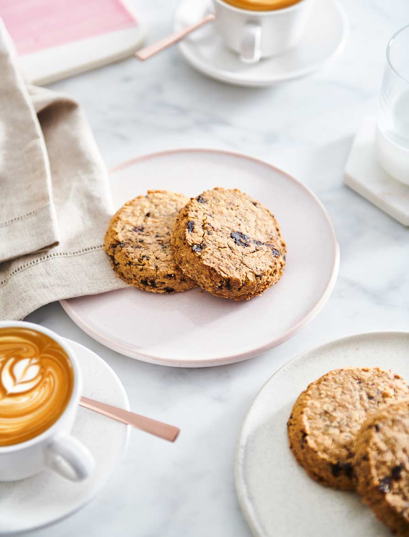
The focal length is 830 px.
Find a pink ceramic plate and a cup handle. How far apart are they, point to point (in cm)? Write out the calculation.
Pink ceramic plate: at (197, 308), depth ≈ 64.8 cm
Cup handle: at (69, 458), depth ≈ 51.4 cm
Offset across the image ≈ 11.6 cm
Depth offset = 64.8 − 51.4 = 13.4 cm
Straight-line distance = √(offset across the image² + depth offset²) = √(11.6² + 13.4²) = 17.7 cm
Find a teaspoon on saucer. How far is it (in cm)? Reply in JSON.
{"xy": [133, 419], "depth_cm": 55.5}
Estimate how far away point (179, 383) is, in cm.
62.8
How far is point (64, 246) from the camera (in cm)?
68.2
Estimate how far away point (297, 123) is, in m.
0.835
